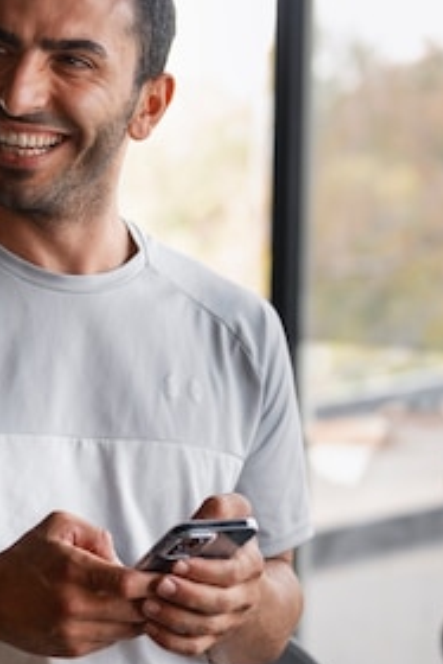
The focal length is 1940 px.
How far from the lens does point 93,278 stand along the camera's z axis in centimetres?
172

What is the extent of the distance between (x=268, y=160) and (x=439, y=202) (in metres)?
0.49

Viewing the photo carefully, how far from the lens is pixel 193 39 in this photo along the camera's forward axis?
14.6 feet

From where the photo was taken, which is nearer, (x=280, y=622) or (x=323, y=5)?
(x=280, y=622)

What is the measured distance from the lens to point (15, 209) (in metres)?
1.68

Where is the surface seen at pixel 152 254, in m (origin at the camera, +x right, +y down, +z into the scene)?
(-0.06, -0.07, 1.79)

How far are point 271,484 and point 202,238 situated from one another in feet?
9.02

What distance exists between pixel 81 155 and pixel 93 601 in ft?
1.35

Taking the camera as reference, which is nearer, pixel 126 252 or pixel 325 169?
pixel 126 252

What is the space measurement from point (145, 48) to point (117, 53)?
0.05 m

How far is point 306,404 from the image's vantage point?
4088mm

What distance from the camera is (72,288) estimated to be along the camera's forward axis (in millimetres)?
1710

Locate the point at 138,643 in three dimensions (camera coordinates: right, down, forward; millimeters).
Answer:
(-70, 265, 1647)

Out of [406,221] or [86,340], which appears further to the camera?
[406,221]

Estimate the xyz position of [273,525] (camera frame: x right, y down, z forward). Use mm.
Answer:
(50, 184, 1848)

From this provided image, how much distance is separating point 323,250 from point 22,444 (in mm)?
2446

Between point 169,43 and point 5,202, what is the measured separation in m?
0.24

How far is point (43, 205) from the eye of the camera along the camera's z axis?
1.68 metres

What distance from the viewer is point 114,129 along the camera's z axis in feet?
5.62

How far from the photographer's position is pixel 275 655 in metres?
1.82

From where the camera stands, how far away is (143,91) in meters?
1.75
